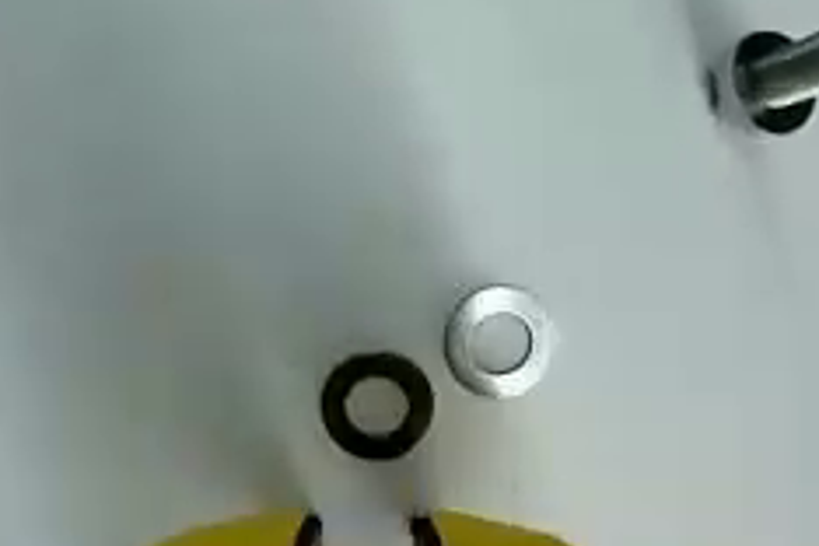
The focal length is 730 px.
Prompt: What's the minimum gripper opening that fits around the black washer at column 376, row 365?
Response: A gripper closing on the black washer at column 376, row 365 needs an opening of about 1.9cm.

Prompt: What is the distance between the camera and the black washer at column 376, row 365?
Response: The estimated depth of the black washer at column 376, row 365 from the camera is 12.5cm.

